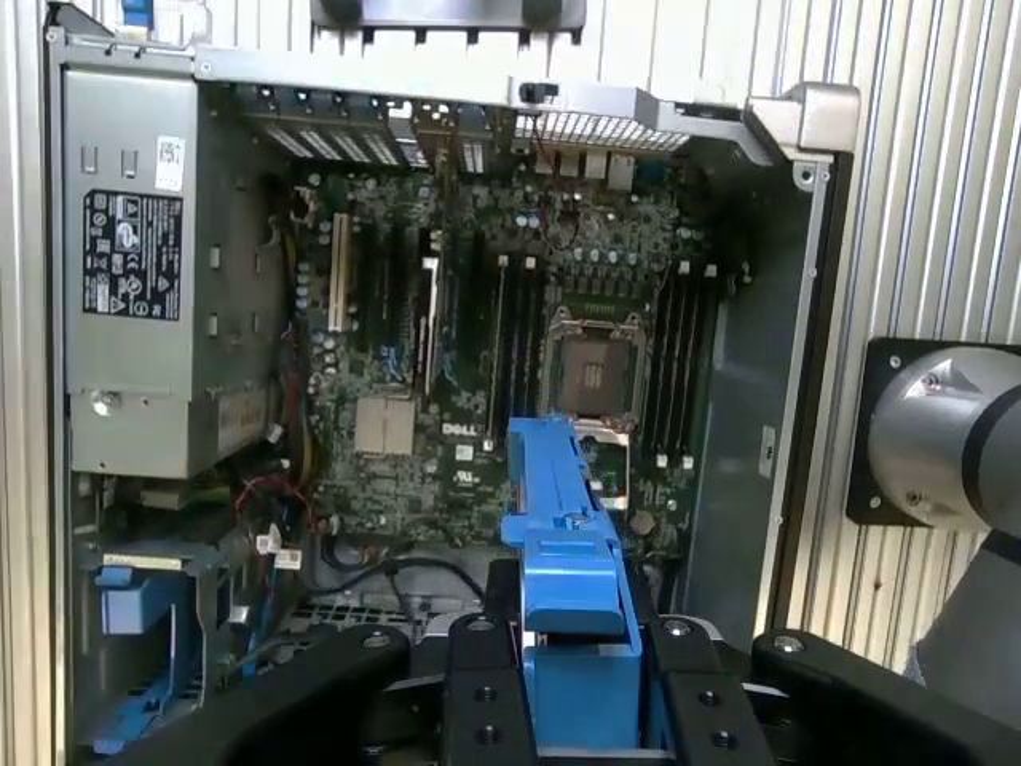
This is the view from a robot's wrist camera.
Q: Would a finger opening of 3.9 inches be wide enough for the square chip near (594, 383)?
A: yes
Q: The spot occupied by the square chip near (594, 383) is where the motherboard near (466, 304) needs to end up; what move in the camera's left/right, up/down and forward/back directions gets it there?
A: 3.9 inches to the right, 2.4 inches down, 0.4 inches forward
